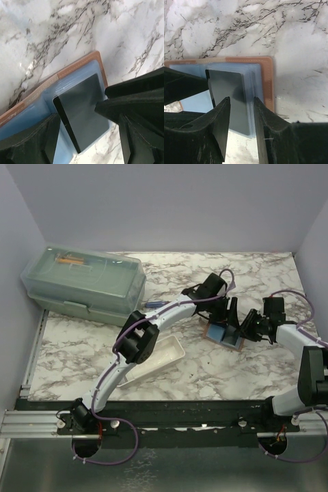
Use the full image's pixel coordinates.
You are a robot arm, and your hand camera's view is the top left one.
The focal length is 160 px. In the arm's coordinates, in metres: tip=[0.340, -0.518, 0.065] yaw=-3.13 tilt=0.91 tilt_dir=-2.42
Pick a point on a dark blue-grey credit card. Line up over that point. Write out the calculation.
Dark blue-grey credit card: at (85, 109)
Going straight down, the gripper lands at: (75, 111)
Offset right in the image: about 0.012 m
Offset up in the image: about -0.002 m
Image right, in the arm's axes = (cos(yaw), sin(yaw)) = (cos(-3.13), sin(-3.13)) = (-1.000, -0.012)
Image up, in the arm's axes = (-sin(yaw), cos(yaw)) = (0.012, -1.000)
Move = offset right * image right + offset up * image up = 0.012 * (-1.000, -0.012) + (-0.002) * (0.012, -1.000) = (-0.012, 0.002) m
Target = tip + move = (0.340, -0.518) + (-0.012, 0.002) = (0.328, -0.516) m
Distance to move = sqrt((-0.012)^2 + 0.002^2) = 0.012 m
Already lined up (within 0.02 m)? 0.012 < 0.02, so yes
